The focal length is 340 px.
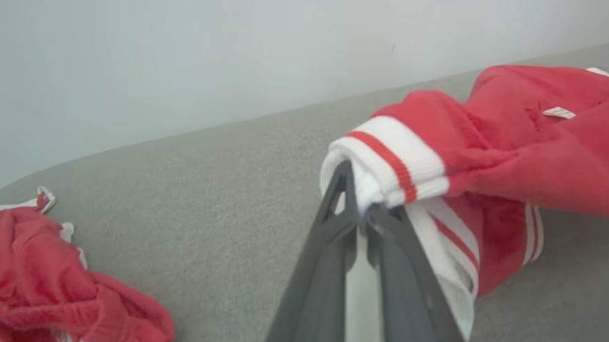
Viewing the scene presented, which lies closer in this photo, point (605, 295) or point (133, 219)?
point (605, 295)

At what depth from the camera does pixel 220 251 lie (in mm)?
244

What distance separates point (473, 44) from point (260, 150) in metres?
0.501

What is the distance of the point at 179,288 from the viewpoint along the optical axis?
0.744ft

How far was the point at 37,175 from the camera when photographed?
1.451 ft

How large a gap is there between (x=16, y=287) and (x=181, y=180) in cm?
14.4

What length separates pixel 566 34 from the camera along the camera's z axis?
61.5 centimetres

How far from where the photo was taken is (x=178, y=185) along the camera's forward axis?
1.061 feet

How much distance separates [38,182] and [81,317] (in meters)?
0.309

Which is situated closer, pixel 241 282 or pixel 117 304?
pixel 117 304

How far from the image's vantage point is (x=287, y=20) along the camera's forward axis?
535 millimetres

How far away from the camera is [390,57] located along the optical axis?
1.940 feet

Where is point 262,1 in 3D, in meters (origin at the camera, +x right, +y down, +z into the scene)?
(-0.064, -0.262, 0.515)

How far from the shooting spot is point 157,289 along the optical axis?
229mm

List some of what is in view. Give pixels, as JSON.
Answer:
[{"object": "garment", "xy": [593, 141]}]

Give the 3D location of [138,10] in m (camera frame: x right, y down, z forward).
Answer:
(-0.238, -0.233, 0.502)

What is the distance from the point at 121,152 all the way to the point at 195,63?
0.199 meters

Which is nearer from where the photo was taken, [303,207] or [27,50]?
[303,207]
